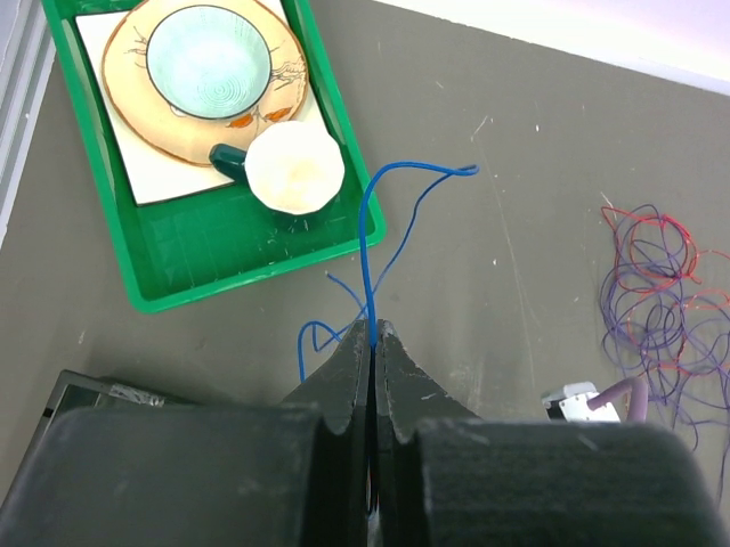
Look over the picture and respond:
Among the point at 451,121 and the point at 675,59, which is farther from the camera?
the point at 675,59

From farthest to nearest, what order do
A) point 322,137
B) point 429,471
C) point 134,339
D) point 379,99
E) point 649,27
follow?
point 649,27, point 379,99, point 134,339, point 322,137, point 429,471

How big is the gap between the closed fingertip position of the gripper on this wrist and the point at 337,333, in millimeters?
340

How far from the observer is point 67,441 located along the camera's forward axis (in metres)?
0.03

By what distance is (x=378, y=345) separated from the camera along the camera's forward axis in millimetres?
117

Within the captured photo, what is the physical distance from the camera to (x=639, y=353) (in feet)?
1.79

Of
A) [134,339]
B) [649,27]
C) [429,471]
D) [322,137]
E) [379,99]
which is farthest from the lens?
[649,27]

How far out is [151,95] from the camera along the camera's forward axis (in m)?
0.44

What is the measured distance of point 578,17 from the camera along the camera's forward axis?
572 millimetres

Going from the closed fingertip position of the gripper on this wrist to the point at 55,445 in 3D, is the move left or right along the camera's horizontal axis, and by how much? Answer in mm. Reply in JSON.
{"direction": "left", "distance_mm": 24}

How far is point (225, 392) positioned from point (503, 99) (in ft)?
1.57

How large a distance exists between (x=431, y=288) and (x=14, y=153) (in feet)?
1.52

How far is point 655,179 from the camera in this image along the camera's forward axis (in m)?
0.59

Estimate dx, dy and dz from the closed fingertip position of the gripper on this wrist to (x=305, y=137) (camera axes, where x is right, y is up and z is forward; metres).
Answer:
(-0.058, 0.138, 0.238)

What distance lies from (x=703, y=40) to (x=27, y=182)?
0.83 m

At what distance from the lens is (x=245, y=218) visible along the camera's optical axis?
1.579ft

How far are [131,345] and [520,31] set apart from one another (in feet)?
1.99

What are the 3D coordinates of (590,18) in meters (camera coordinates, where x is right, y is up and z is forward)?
(0.285, 0.332, 0.572)

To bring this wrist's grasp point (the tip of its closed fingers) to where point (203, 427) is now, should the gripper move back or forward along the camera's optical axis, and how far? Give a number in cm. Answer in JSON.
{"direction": "back", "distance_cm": 11.6}

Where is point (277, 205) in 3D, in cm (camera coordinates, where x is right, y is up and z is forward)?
(-7.8, 5.8, 37.5)

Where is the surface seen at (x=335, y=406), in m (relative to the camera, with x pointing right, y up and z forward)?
(-0.006, -0.023, 0.079)

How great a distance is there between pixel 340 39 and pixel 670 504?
0.59 meters

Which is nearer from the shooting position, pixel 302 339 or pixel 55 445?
pixel 55 445

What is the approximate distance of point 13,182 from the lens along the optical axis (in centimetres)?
44.9

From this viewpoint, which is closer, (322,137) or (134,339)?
(322,137)

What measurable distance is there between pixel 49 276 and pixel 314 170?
0.961 ft

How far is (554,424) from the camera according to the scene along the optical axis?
3.3cm
